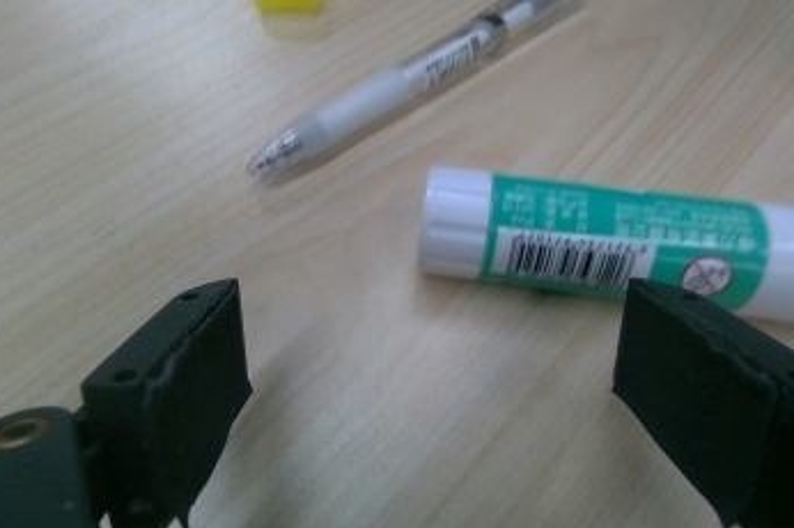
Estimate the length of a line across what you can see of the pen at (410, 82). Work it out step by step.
True span: about 1.1 cm
Edges: (399, 62), (417, 94)
Span in the image = sqrt((417 - 399)^2 + (94 - 62)^2) = 37 px
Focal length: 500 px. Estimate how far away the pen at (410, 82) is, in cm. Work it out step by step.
Depth = focal length * true span / span in the image = 500 * 1.1 / 37 = 14.9 cm
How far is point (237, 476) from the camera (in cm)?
10.3
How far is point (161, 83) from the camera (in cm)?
16.2
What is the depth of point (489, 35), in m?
0.160
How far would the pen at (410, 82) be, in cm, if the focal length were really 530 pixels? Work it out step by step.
Depth = focal length * true span / span in the image = 530 * 1.1 / 37 = 15.8 cm
